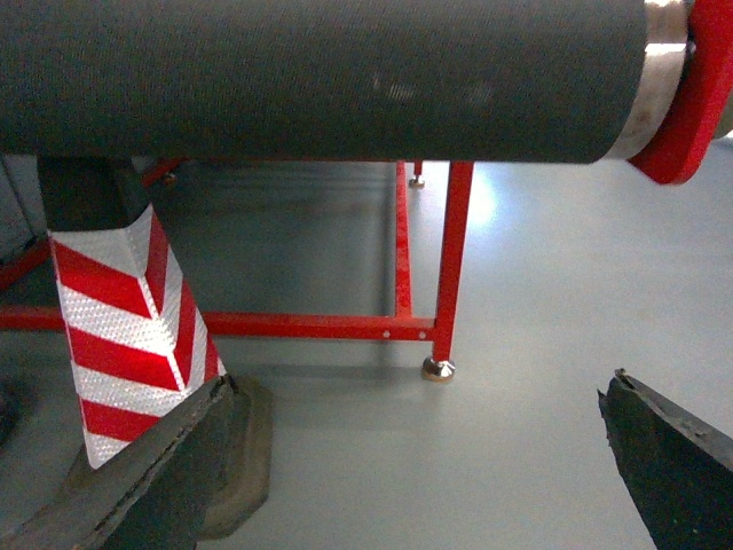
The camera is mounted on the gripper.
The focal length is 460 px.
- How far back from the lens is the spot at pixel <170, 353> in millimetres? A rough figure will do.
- The estimated depth of the spot at pixel <170, 353> from the camera is 701mm.
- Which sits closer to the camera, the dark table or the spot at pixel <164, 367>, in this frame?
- I don't see a dark table.
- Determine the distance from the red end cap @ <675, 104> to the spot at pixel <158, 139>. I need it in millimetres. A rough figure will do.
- A straight line from the red end cap @ <675, 104> to the spot at pixel <158, 139> would be 267mm long.
